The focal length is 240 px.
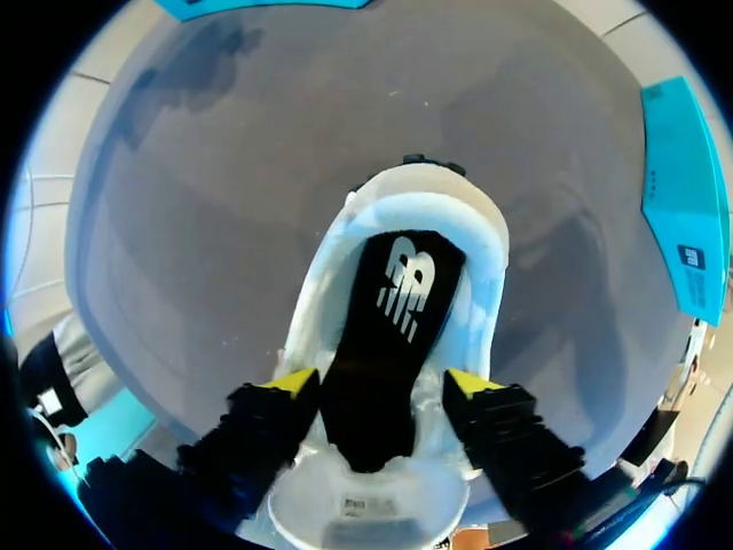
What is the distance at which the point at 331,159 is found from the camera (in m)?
0.160

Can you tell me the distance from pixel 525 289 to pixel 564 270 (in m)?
0.050

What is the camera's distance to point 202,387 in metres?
0.203

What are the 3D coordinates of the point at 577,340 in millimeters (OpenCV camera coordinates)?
(216, 65, 196)

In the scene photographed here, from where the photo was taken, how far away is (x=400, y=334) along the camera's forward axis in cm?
14.2

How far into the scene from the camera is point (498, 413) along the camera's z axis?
0.063 meters

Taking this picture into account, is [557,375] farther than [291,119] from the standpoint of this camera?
Yes

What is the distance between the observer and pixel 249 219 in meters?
0.168

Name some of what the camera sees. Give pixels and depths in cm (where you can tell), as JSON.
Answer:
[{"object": "sneaker", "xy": [481, 229]}, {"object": "black insole", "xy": [389, 332], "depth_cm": 14.3}]

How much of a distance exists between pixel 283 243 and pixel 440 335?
0.429ft

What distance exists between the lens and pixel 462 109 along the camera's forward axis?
0.495 ft

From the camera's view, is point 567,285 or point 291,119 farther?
point 567,285

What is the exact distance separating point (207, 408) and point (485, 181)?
381 mm

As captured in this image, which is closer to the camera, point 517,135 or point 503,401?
point 503,401

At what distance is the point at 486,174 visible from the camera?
163 millimetres

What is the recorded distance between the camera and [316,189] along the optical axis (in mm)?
165

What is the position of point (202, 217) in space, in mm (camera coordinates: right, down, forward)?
(-161, -58, 166)
